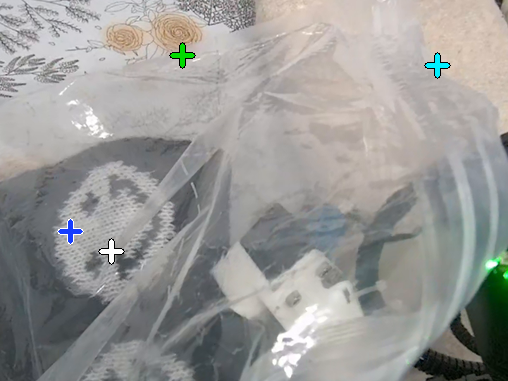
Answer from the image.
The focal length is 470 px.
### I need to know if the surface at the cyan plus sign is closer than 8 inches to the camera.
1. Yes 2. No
2.

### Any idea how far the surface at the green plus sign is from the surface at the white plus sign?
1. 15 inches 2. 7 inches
2.

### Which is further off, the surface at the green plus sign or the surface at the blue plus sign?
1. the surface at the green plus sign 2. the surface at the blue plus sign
1.

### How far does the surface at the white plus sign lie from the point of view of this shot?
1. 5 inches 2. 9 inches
2.

